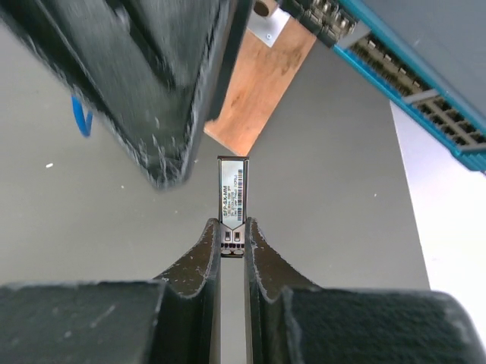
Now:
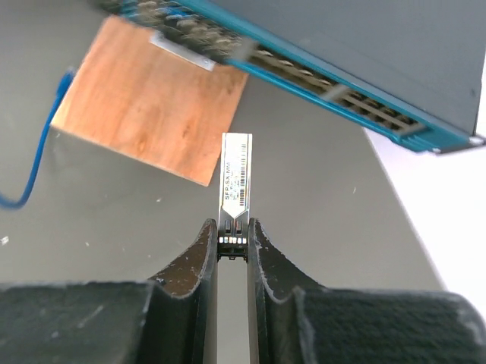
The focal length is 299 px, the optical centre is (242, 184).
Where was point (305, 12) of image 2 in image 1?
[422, 14]
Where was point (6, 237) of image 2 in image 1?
[51, 164]
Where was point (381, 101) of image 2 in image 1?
[464, 115]
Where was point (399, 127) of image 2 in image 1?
[466, 143]
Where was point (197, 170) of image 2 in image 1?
[237, 141]
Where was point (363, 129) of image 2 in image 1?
[398, 138]
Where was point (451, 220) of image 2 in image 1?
[461, 243]
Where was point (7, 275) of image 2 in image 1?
[46, 199]
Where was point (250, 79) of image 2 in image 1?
[304, 64]
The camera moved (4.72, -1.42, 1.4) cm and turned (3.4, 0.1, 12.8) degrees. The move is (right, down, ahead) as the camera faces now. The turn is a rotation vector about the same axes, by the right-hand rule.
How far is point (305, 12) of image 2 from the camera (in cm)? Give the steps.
Match in image 1: (422, 14)
Lens distortion: small
With the camera's turn undone = (422, 14) rotated by (-3.4, -0.1, -12.8) degrees = (376, 3)
Shift in x = 376 - 305 = 71 px
Pixels from centre = 376 - 242 = 134 px
Depth = (focal length * move right - pixels from centre * move ahead) / shift = (299 * 4.72 - 134 * 1.4) / 71 = (1411.28 - 187.6) / 71 = 1223.68 / 71 = 17.2 cm
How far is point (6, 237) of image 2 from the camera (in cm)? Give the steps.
Match in image 1: (51, 164)
Lens distortion: small
With the camera's turn undone = (51, 164) rotated by (-3.4, -0.1, -12.8) degrees = (52, 225)
Shift in x = 52 - 6 = 46 px
Pixels from centre = 52 - 242 = -190 px
Depth = (focal length * move right - pixels from centre * move ahead) / shift = (299 * 4.72 - (-190) * 1.4) / 46 = (1411.28 - (-266)) / 46 = 1677.28 / 46 = 36.5 cm
